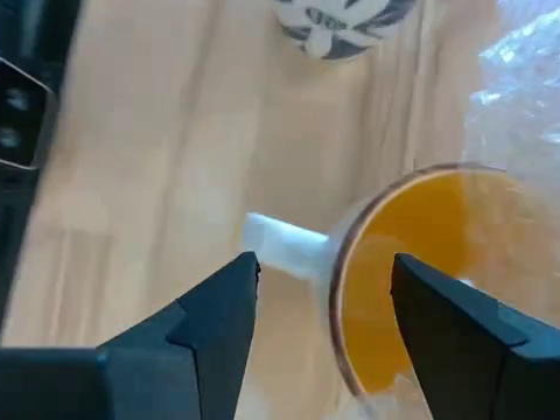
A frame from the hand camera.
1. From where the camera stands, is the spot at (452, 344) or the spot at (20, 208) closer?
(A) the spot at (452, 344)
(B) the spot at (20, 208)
A
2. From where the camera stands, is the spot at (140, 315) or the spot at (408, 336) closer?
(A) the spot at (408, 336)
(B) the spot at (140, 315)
A
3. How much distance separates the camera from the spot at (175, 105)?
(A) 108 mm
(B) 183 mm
B
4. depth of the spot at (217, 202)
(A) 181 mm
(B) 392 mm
A
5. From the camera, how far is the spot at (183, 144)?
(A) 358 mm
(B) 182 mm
B
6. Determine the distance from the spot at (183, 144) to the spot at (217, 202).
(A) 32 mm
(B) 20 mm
A
